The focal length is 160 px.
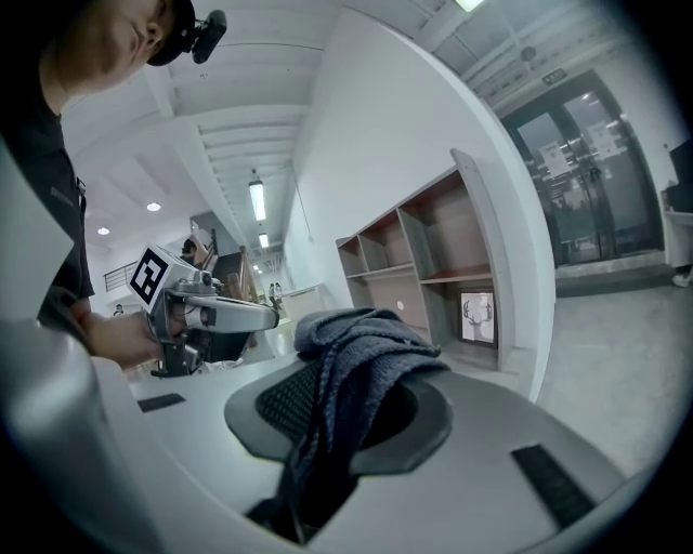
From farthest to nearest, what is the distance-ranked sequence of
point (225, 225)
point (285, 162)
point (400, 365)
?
point (225, 225) → point (285, 162) → point (400, 365)

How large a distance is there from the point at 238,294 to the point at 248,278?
1271mm

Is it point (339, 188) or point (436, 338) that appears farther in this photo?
point (339, 188)

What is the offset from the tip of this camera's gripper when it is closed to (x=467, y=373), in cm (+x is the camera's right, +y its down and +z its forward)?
(36.8, 24.8, 26.1)

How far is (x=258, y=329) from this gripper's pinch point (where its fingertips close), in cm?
11.2

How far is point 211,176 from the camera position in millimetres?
1625

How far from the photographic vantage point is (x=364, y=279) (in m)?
1.137

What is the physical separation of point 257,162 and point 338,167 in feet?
5.487

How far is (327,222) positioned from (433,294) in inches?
46.85

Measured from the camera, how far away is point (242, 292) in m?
2.533

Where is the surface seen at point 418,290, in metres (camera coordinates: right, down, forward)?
(0.350, 0.089, 0.730)

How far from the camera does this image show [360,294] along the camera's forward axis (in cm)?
112.8

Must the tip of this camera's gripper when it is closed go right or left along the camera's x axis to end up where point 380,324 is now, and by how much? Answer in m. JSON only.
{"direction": "right", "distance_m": 0.031}

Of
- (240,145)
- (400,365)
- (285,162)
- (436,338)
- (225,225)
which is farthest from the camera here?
(225,225)

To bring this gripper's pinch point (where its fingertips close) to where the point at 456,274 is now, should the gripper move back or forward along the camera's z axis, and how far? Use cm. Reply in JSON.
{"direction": "forward", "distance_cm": 34.0}

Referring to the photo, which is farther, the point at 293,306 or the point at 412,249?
the point at 293,306

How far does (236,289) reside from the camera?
2.440 metres

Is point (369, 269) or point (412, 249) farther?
point (369, 269)

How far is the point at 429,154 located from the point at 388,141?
249 mm

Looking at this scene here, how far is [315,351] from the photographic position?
9.4cm

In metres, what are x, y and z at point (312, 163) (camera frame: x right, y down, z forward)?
(-0.323, -1.099, 1.477)

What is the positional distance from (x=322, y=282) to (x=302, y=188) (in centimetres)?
124.8

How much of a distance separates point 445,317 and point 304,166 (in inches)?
77.84

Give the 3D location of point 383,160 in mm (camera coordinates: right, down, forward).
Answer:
(193, -541, 697)

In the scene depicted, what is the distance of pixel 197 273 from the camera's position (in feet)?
0.599

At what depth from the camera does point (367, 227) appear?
75.3 centimetres

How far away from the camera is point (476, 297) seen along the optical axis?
0.473 meters
